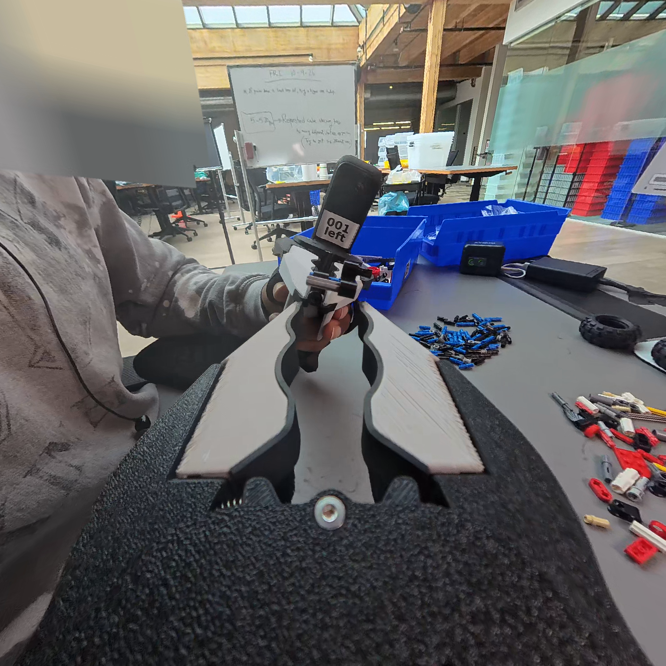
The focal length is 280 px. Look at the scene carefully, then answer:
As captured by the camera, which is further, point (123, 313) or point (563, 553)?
point (123, 313)

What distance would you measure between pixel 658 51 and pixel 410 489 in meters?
5.284

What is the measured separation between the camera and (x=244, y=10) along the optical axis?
4.928 metres

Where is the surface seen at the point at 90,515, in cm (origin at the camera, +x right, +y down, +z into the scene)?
(-16.8, 12.7, 19.4)

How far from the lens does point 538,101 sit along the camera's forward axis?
4247 millimetres

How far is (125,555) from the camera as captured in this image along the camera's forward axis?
49mm

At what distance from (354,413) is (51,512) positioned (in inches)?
8.77

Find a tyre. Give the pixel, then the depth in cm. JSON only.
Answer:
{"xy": [609, 330], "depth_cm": 33.3}

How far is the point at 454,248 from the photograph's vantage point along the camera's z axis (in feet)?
1.982

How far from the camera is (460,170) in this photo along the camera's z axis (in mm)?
2832

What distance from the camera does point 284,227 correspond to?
151.04 inches

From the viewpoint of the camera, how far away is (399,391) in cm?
8.3

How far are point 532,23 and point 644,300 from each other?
6.245 metres

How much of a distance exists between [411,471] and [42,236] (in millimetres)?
309

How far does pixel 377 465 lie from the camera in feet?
0.244

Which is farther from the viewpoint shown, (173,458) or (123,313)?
(123,313)

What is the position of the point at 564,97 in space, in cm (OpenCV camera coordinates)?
(320.5, -325.8, 386.8)

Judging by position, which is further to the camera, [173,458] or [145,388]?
[145,388]
